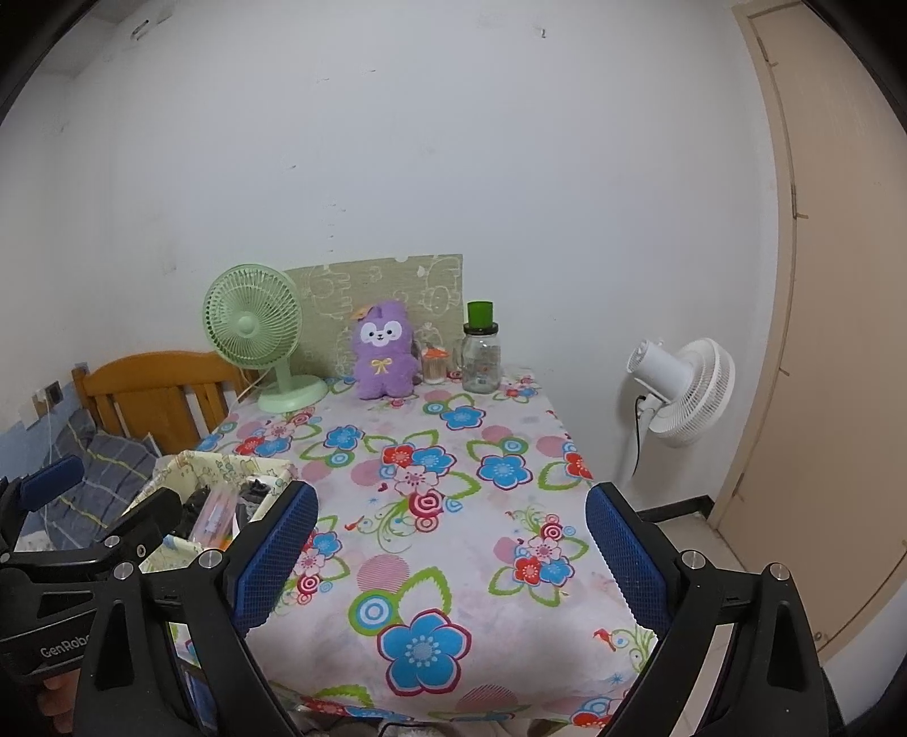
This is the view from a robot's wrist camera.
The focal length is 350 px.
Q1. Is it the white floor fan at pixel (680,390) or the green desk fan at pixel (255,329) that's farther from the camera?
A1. The white floor fan.

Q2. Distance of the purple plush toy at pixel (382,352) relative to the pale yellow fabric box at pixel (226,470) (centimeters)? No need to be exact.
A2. Approximately 42 cm.

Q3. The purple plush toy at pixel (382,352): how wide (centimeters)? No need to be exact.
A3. Approximately 13 cm.

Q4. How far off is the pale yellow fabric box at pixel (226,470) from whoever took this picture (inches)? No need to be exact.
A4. Approximately 15 in.

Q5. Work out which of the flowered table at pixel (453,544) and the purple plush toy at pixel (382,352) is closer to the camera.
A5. The flowered table.

